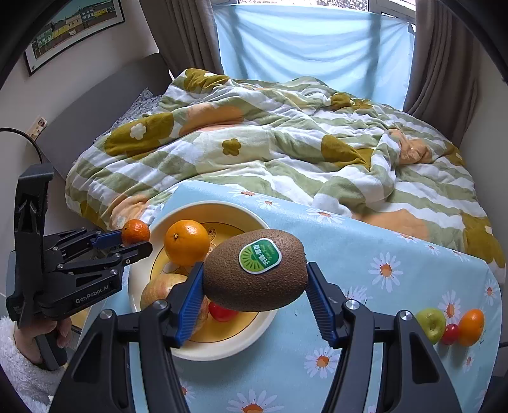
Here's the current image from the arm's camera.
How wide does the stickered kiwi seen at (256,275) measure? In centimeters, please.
about 5.6 centimeters
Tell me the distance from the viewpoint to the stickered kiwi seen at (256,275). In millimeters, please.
about 93 millimeters
